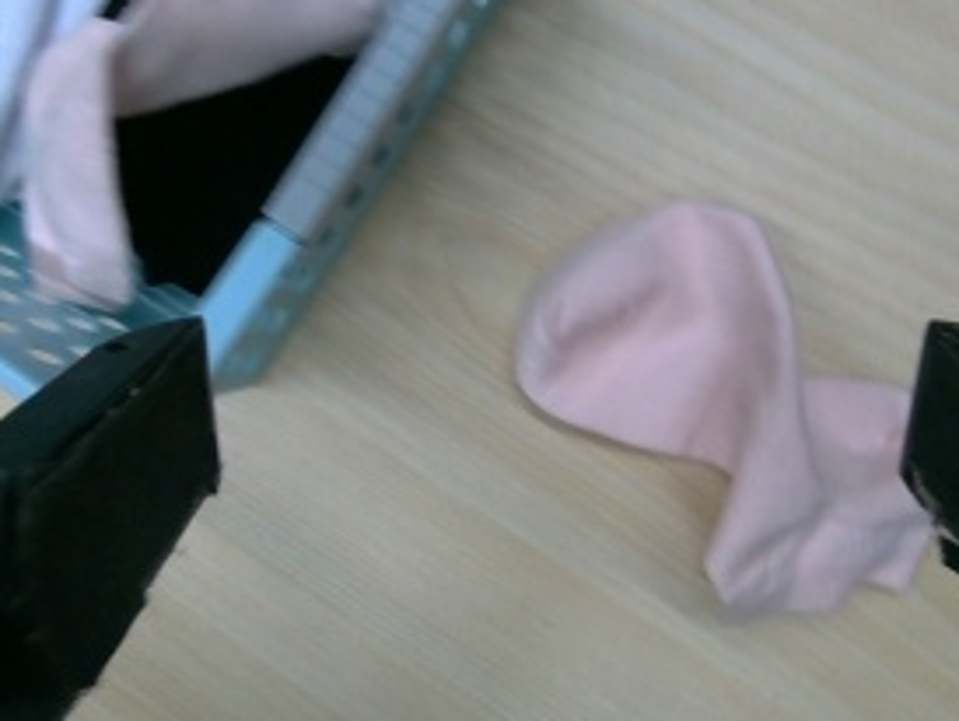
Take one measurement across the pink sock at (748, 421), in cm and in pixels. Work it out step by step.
Real span: about 14.5 cm
Endpoints: (578, 245), (906, 585)
Span in the image = sqrt((906 - 578)^2 + (585 - 245)^2) = 472 px
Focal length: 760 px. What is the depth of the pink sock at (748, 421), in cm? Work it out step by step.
Depth = focal length * real span / span in the image = 760 * 14.5 / 472 = 23.3 cm
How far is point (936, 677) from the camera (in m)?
0.230
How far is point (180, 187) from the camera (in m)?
0.240
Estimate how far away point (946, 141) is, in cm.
24.0
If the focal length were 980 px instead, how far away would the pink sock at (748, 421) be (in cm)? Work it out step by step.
Depth = focal length * real span / span in the image = 980 * 14.5 / 472 = 30.1 cm
